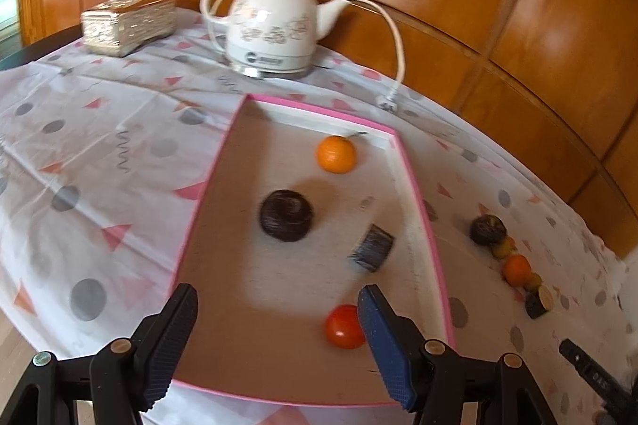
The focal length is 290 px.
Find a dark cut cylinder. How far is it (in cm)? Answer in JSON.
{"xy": [371, 249], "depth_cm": 20.3}
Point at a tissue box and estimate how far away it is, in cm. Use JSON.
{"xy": [128, 22], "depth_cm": 38.1}
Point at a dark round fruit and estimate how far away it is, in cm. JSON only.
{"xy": [285, 215], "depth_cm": 21.1}
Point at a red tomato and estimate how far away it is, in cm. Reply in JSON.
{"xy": [344, 327], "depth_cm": 16.4}
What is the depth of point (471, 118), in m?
0.448
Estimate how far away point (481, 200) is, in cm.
34.4
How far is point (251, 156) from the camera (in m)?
0.281
